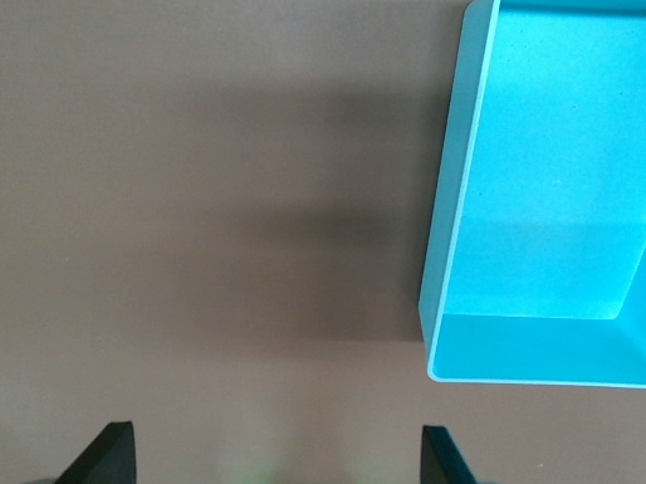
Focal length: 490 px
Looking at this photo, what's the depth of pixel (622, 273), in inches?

About 20.0 inches.

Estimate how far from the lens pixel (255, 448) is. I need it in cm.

About 60.9 centimetres.

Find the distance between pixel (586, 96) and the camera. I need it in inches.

Close to 17.1 inches.

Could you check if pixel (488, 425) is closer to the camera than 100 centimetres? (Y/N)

Y

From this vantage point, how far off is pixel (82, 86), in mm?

Maybe 426 millimetres.

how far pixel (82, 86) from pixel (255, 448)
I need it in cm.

Somewhere around 45.8 centimetres.

